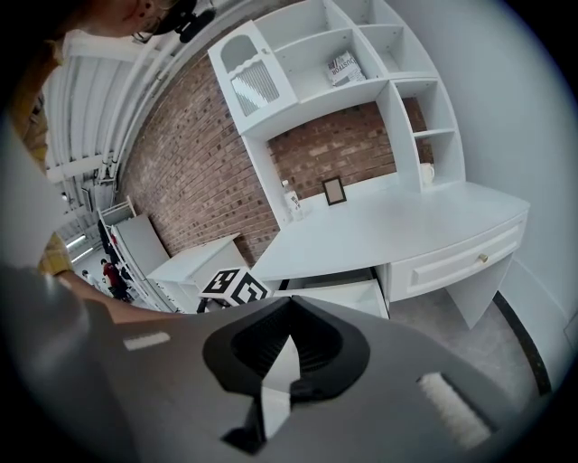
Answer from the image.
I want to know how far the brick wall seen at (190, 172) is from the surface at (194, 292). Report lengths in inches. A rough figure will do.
41in
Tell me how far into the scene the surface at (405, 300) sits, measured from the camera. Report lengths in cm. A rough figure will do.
35cm
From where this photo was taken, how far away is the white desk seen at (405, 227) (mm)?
316mm
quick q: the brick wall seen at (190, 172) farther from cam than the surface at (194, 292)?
Yes
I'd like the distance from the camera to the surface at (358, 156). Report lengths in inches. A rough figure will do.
28in
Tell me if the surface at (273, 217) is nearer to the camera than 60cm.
No
